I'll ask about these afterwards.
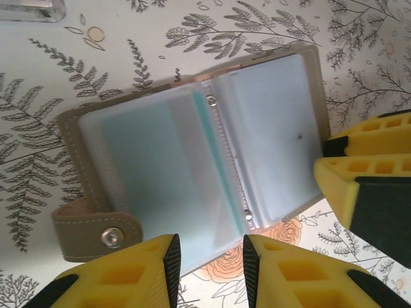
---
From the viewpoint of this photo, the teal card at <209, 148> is 137 mm away.
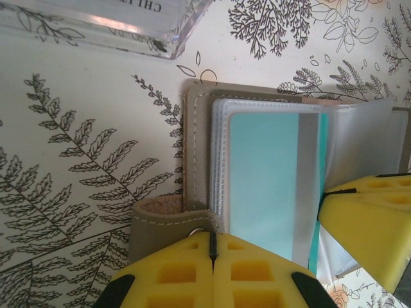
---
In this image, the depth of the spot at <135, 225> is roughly 83 mm.
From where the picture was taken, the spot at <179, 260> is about 70 mm away.
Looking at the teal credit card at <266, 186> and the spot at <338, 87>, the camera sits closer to the teal credit card at <266, 186>.
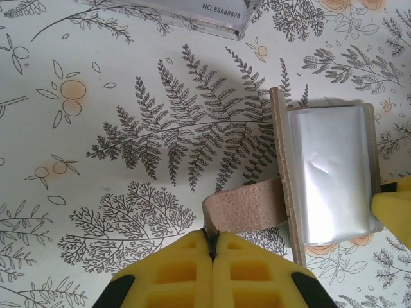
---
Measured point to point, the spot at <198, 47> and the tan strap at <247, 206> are 106 mm apart.
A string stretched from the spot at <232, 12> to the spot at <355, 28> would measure 120 mm.
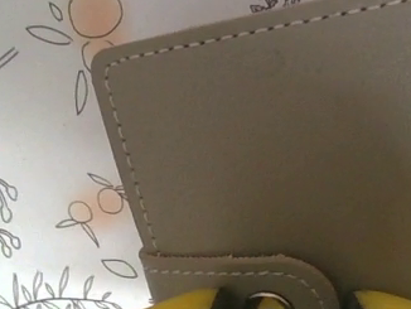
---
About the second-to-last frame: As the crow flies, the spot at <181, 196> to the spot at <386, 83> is 203 mm.
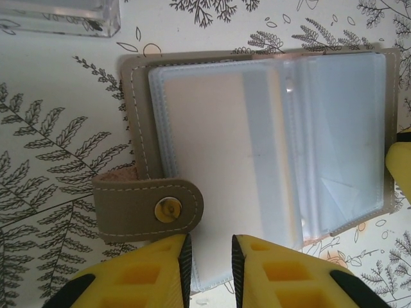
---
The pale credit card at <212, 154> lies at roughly 104 mm from the camera.
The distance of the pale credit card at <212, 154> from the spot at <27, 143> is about 67 mm.
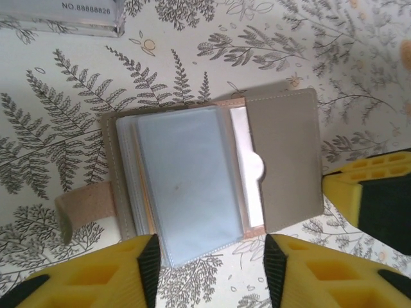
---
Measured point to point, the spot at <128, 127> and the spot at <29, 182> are 62 mm apart.
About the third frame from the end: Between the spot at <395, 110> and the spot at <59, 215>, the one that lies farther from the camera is the spot at <59, 215>.
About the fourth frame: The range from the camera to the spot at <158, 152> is 92 mm.
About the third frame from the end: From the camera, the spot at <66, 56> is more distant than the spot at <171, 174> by 22 mm.
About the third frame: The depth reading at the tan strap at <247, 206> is 119 mm.
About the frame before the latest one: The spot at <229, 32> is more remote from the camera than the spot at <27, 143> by 27 mm.
